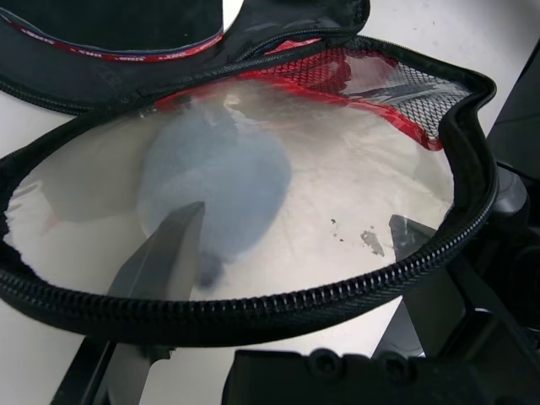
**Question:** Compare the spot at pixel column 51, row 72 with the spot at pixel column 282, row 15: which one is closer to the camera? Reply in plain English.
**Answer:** The spot at pixel column 51, row 72 is closer.

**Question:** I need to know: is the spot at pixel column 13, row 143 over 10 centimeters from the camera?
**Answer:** Yep.

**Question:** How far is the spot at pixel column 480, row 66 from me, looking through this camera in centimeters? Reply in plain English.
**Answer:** Depth: 31.8 centimeters.

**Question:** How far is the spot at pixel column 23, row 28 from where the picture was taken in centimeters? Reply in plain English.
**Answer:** That's 18.8 centimeters.

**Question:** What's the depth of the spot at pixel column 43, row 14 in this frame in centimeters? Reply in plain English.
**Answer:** About 19.0 centimeters.

